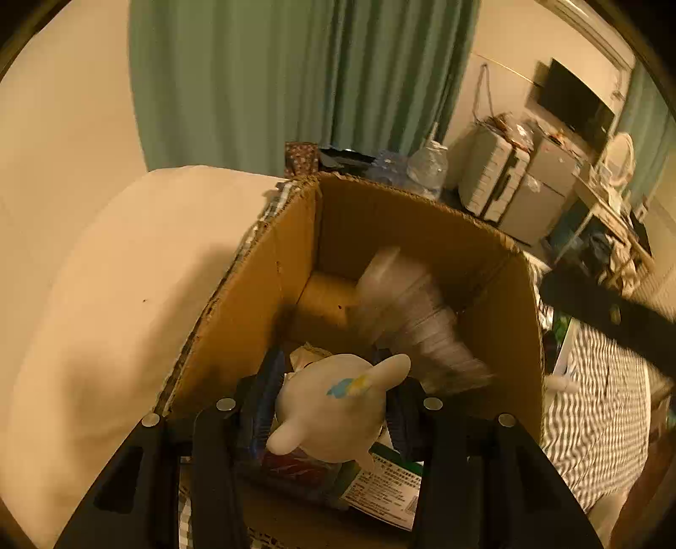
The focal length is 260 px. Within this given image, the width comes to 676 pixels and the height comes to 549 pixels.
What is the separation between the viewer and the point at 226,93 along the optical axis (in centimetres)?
57.6

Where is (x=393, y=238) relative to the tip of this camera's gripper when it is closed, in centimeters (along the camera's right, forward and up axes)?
(6.3, 11.2, 8.3)

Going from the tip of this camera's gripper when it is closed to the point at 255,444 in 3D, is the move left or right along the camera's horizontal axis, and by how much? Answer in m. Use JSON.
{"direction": "left", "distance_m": 0.022}

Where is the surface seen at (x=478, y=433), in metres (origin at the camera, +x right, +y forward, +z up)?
(0.048, 0.063, -0.046)

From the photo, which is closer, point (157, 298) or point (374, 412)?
point (374, 412)

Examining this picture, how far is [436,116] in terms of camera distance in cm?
139.8

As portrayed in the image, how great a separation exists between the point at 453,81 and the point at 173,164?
1.709 m

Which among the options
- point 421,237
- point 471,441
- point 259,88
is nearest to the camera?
point 471,441

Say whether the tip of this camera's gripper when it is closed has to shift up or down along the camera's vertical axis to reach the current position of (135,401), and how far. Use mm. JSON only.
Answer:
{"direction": "down", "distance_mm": 91}

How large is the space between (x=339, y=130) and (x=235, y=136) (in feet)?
4.022

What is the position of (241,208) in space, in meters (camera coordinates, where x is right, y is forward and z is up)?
(-0.147, 0.407, 0.135)

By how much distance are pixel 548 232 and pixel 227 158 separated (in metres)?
2.270

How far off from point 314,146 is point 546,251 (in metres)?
1.878

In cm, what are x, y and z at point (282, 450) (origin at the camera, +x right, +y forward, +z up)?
(-1.6, 7.5, -5.5)

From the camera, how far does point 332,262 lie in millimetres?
293

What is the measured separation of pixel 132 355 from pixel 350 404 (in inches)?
11.46

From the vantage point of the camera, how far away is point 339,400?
8.5 cm

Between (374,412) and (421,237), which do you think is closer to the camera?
(374,412)

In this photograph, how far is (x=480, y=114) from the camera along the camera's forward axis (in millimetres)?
1233

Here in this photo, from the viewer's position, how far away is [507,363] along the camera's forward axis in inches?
7.17

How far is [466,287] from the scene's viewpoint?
253 millimetres

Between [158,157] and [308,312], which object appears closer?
[308,312]

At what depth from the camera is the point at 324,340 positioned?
10.58 inches

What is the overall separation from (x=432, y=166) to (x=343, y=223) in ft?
4.160

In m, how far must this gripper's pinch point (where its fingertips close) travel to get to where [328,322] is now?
0.150

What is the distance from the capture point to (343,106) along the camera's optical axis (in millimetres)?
1509

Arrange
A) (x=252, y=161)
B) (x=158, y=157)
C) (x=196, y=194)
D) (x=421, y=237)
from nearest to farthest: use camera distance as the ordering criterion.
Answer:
(x=421, y=237) < (x=196, y=194) < (x=158, y=157) < (x=252, y=161)
